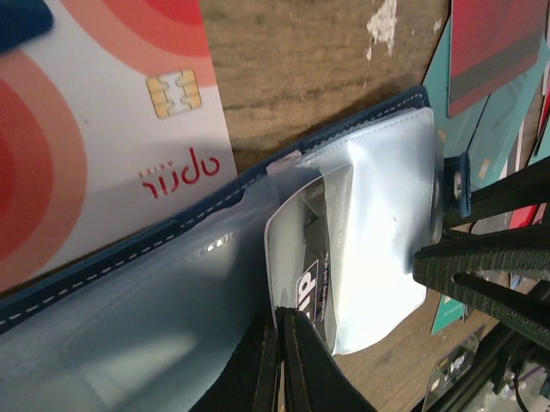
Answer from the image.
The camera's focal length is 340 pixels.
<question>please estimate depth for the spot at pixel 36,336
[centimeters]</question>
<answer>6.6</answer>
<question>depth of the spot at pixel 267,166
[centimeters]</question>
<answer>9.4</answer>
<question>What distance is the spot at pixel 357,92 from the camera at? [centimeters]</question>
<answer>11.0</answer>
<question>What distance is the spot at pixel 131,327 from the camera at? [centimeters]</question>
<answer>7.6</answer>
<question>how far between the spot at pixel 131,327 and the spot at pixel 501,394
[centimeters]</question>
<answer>49.7</answer>
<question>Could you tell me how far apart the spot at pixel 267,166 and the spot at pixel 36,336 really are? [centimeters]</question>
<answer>6.5</answer>
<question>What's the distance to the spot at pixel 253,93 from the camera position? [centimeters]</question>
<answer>8.7</answer>
